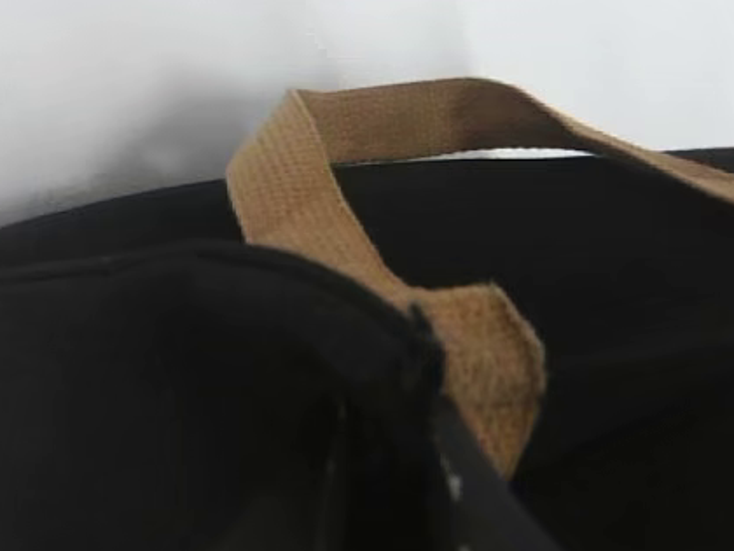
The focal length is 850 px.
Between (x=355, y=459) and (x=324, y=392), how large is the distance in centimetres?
1.4

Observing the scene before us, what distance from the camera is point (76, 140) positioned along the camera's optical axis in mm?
250

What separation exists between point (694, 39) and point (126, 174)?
29.7 centimetres

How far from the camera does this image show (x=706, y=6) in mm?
426

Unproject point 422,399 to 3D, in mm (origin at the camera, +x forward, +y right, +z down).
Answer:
(101, 6, 14)

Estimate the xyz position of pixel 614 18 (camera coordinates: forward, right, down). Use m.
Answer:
(0.385, 0.112, -0.116)

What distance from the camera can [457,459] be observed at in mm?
94

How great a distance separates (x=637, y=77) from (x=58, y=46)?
0.855ft

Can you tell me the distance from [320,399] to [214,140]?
177 mm

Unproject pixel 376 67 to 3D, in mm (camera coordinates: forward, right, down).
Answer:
(310, 4, -76)

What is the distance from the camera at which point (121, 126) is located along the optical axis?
258 millimetres

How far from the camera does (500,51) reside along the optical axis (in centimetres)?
34.4

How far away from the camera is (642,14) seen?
15.61 inches

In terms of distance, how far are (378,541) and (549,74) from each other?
0.972ft

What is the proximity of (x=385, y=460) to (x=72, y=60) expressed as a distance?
0.193 m

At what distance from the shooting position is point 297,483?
0.094m

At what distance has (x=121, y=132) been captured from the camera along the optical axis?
0.845 ft

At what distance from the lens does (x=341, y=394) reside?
0.109 meters
